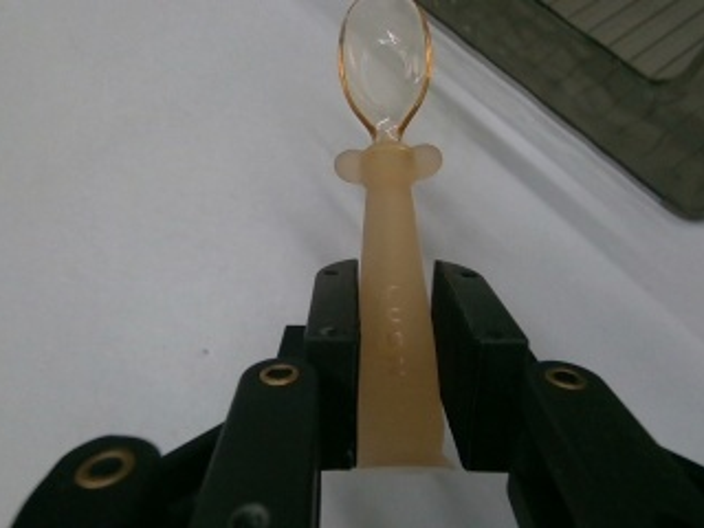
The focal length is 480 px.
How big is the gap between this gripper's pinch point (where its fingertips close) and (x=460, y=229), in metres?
0.05

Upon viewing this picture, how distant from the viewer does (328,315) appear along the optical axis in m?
0.08

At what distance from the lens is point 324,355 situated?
0.245 feet

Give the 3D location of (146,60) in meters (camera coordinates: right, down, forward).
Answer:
(-0.081, -0.080, 0.186)

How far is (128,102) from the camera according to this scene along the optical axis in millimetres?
177

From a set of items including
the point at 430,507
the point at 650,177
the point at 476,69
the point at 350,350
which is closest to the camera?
the point at 350,350

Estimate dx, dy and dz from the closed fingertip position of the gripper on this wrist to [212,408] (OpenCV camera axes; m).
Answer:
(-0.046, 0.030, 0.016)

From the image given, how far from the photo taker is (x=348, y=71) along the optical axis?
132 mm

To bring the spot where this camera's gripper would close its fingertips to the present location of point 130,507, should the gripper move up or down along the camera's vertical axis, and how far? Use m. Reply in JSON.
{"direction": "down", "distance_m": 0.017}

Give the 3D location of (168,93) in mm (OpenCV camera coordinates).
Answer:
(-69, -64, 179)

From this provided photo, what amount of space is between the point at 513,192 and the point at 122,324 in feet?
0.43

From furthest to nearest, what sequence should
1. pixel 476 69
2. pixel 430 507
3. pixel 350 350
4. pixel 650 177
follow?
1. pixel 476 69
2. pixel 650 177
3. pixel 430 507
4. pixel 350 350

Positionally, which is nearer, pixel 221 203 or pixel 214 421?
pixel 214 421

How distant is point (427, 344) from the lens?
8.8 centimetres

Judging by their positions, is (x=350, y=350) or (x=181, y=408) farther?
(x=181, y=408)

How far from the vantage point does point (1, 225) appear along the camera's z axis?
6.03 inches

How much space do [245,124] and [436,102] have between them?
7.1cm

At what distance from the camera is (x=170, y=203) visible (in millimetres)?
157

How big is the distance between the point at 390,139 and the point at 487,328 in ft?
0.19

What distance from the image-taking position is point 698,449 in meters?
0.12

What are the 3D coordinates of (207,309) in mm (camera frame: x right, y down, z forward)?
(-43, 13, 141)

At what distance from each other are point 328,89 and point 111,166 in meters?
0.08

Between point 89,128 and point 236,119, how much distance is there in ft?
0.17

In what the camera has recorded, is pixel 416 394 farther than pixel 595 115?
No

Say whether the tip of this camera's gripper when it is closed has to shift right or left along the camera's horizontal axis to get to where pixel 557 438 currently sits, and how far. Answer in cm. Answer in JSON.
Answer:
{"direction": "right", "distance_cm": 1.7}

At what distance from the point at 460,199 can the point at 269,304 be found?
71 mm

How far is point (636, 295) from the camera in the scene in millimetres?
143
